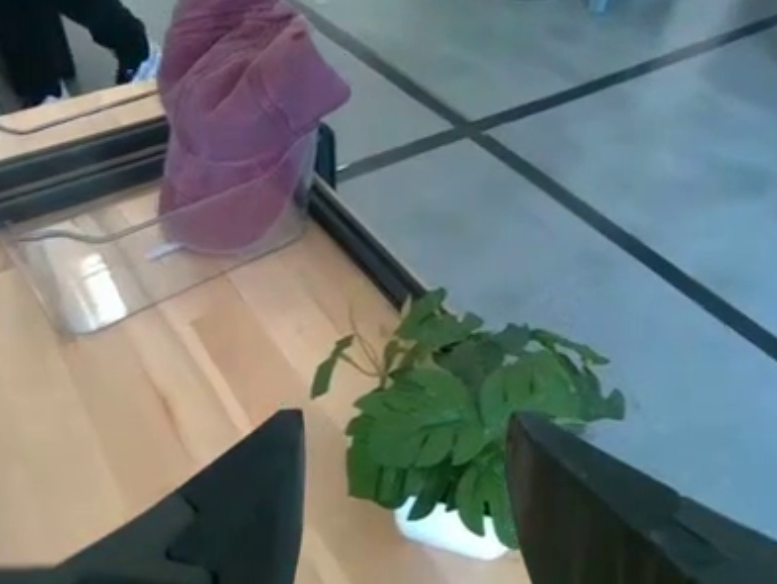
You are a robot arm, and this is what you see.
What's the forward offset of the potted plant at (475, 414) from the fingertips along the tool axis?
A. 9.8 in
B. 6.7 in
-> B. 6.7 in
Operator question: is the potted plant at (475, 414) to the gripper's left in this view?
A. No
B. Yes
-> A. No
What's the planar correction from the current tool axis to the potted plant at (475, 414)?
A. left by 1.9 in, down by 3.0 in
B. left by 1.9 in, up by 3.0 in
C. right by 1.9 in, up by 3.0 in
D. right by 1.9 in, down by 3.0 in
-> D. right by 1.9 in, down by 3.0 in
